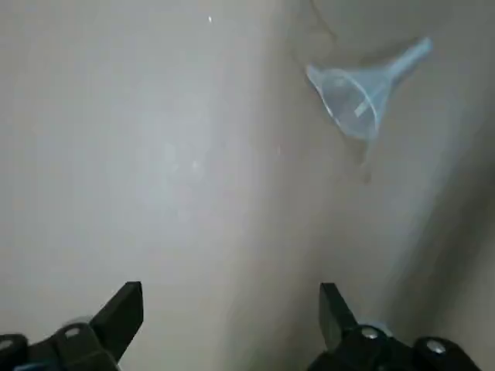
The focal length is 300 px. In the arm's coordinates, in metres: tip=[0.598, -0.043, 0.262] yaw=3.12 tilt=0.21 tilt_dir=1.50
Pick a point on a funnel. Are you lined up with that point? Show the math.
Funnel: pixel (354, 94)
Spot straight below the gripper: (247, 162)
Error right in the picture ≈ 0.133 m
Error up in the picture ≈ 0.088 m
Picture right, in the arm's axes = (cos(yaw), sin(yaw)) = (cos(3.12), sin(3.12)) = (-1.000, 0.022)
Picture up, in the arm's axes = (-sin(yaw), cos(yaw)) = (-0.022, -1.000)
Move = error right · picture right + error up · picture up = 0.133 · (-1.000, 0.022) + 0.088 · (-0.022, -1.000) = (-0.135, -0.085) m
Target = tip + move = (0.598, -0.043) + (-0.135, -0.085) = (0.463, -0.128) m
Length of the move = √((-0.135)² + (-0.085)²) = 0.160 m
Lined up (within 0.02 m)? 0.160 ≥ 0.02, so no
